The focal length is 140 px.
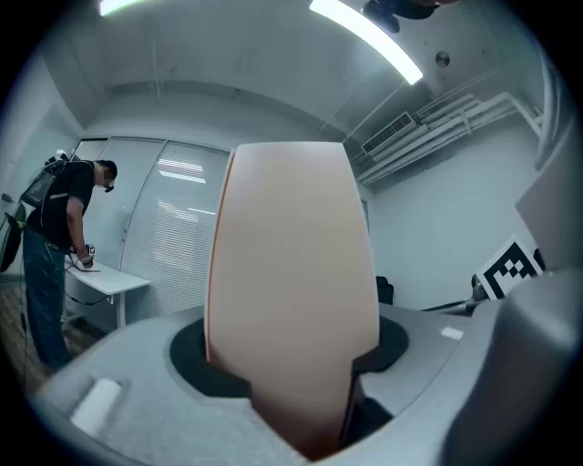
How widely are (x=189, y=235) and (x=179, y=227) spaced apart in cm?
13.4

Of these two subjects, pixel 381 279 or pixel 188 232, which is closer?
pixel 188 232

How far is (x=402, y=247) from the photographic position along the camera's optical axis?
6.263 feet

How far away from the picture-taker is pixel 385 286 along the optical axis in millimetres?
1652

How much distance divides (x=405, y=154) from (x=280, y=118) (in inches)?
89.40

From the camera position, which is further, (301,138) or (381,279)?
(301,138)

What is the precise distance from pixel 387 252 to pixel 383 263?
202 mm

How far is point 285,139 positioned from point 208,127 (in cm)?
116.7

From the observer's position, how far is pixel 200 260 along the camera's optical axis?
120.5cm

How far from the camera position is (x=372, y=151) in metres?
1.935

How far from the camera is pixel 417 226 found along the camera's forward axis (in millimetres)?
1775

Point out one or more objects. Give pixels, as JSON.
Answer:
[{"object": "board", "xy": [291, 300]}]

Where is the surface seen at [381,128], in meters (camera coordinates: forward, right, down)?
(1.936, 1.690, -1.915)

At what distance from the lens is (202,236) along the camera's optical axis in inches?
49.54

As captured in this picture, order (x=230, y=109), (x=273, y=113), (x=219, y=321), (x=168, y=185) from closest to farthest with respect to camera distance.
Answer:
1. (x=219, y=321)
2. (x=168, y=185)
3. (x=230, y=109)
4. (x=273, y=113)

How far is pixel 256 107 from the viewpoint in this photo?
185.8cm

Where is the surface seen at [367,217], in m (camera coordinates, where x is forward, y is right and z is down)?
(2.375, 1.440, -0.247)

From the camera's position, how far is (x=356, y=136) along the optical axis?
215.3 centimetres
